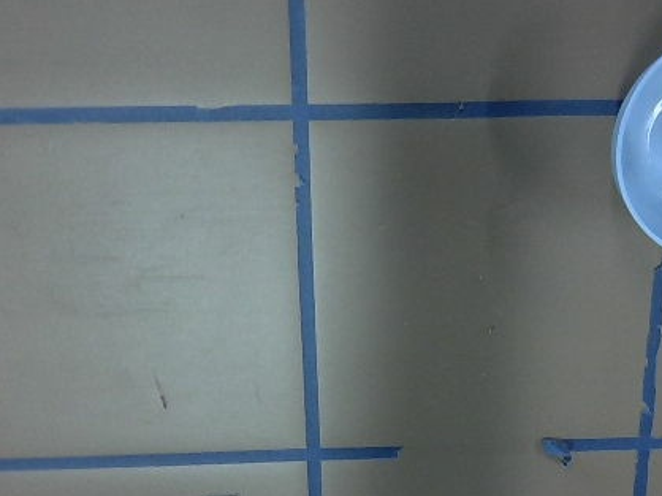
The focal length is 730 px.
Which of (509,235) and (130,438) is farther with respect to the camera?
(130,438)

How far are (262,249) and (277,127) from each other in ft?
0.263

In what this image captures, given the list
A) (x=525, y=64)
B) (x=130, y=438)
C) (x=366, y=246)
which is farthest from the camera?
(x=130, y=438)

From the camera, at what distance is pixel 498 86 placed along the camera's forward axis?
45.8cm

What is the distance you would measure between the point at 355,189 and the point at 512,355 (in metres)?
0.159

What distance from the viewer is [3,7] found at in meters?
0.457

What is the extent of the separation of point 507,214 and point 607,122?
0.085m

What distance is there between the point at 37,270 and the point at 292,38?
22.5cm

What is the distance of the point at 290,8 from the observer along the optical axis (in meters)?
0.451

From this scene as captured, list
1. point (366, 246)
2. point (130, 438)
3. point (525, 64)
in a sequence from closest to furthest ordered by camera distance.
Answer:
point (525, 64), point (366, 246), point (130, 438)

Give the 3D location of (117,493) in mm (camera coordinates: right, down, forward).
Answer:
(-154, 178, 537)

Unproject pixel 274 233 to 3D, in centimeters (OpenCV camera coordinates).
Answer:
(-3.7, -0.9, 48.6)

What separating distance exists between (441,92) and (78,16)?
0.223 m

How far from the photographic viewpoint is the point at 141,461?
53.0 cm

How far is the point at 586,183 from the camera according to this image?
0.471 metres

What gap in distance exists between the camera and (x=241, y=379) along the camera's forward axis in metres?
0.512

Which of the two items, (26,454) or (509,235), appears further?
(26,454)

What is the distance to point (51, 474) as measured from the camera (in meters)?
0.535

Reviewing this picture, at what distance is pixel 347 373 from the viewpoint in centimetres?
50.8

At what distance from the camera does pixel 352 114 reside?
0.465 metres

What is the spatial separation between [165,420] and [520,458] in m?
0.255

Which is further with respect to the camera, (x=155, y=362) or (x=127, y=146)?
(x=155, y=362)

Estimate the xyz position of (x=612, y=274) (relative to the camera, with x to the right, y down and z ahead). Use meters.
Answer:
(0.190, 0.018, 0.485)
